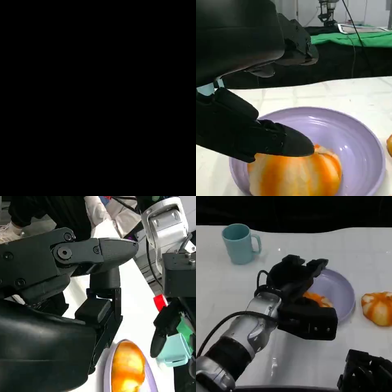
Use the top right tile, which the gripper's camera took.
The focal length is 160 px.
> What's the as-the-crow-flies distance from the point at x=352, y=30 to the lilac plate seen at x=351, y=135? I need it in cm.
87.3
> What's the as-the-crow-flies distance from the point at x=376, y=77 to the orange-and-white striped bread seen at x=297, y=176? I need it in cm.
46.9
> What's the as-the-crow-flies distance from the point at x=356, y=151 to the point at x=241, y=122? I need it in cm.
18.6
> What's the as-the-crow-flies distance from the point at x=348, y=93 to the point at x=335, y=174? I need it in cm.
29.1
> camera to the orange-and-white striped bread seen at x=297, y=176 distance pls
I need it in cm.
14.4
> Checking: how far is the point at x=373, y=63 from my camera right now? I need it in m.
0.736
